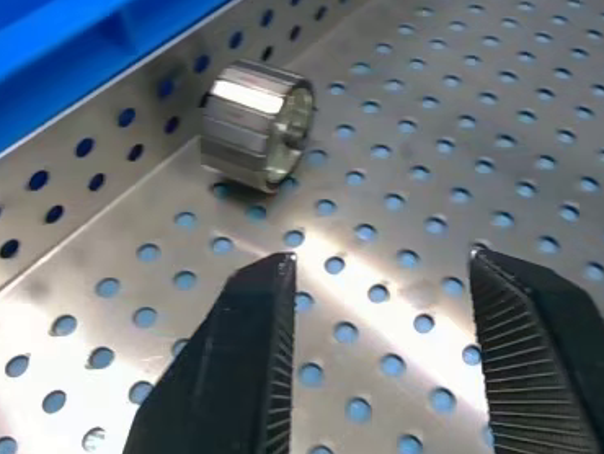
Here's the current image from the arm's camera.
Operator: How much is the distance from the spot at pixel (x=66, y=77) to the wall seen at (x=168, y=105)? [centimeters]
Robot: 4 centimeters.
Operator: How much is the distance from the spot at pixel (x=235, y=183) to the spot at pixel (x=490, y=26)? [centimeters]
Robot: 13 centimeters.
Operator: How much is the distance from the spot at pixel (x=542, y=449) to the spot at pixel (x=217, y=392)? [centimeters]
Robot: 4 centimeters.
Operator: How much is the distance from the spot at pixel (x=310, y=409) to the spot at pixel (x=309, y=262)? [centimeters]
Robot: 5 centimeters.
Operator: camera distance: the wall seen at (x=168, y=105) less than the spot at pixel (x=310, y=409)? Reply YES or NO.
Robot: NO.
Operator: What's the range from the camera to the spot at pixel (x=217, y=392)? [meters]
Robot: 0.07 meters.
